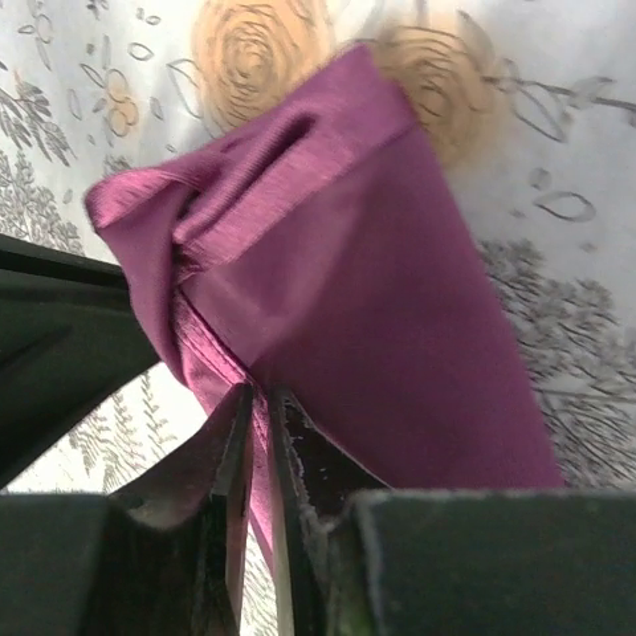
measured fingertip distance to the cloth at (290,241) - 45 millimetres
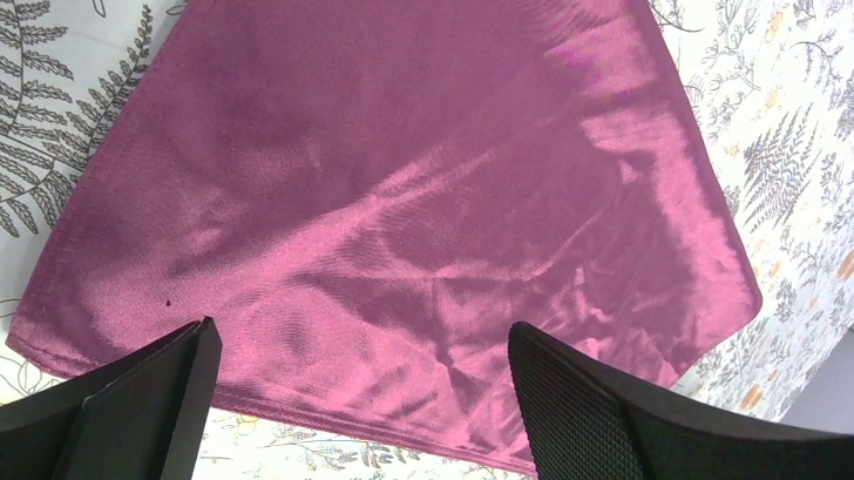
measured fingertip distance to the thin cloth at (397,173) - 74 millimetres
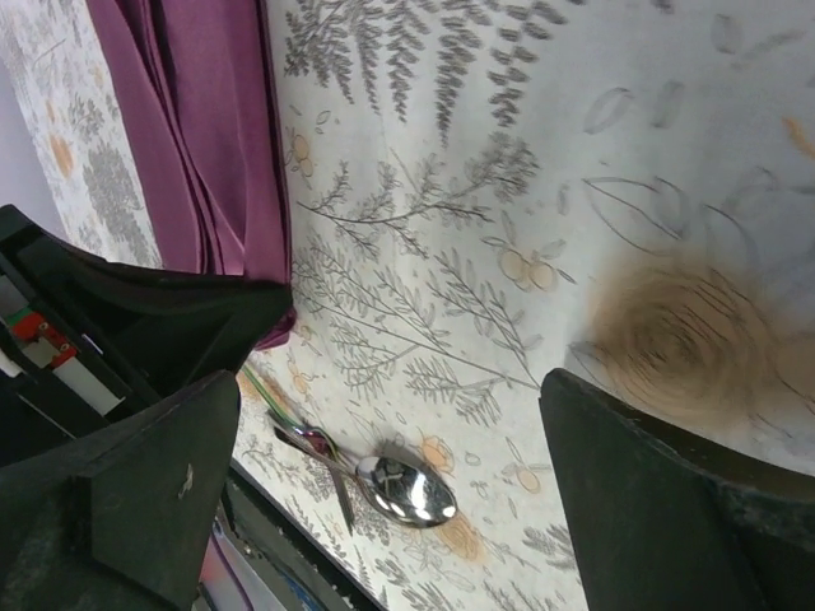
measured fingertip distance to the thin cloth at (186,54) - 193 millimetres
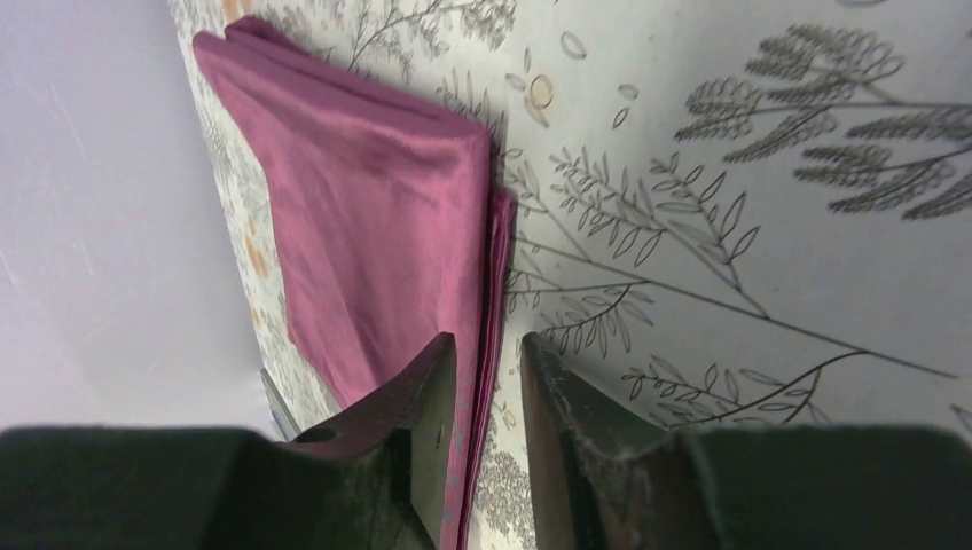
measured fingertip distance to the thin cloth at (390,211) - 68 millimetres
